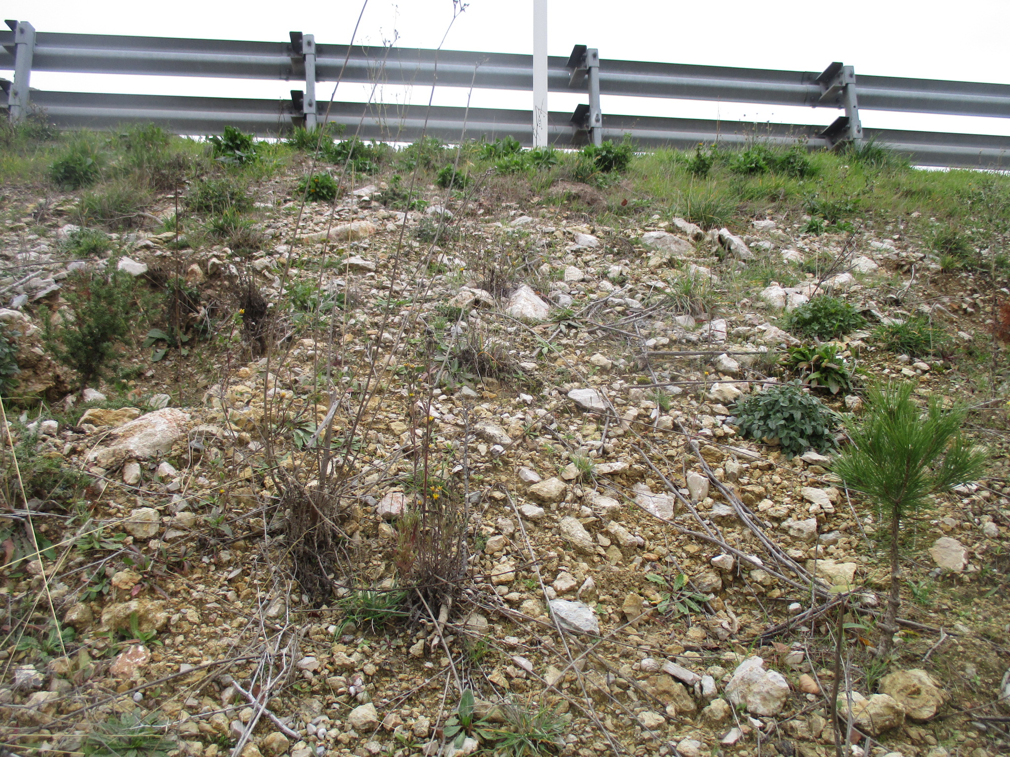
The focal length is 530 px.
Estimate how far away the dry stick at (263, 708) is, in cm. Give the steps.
Edge pixels: (232, 683), (298, 739)
Actual span ≈ 22.8 cm
Span in pixels = √((298 − 232)² + (739 − 683)²) = 87 px
Depth = focal length × actual span ÷ span in pixels = 530 × 22.8 ÷ 87 = 138.9 cm
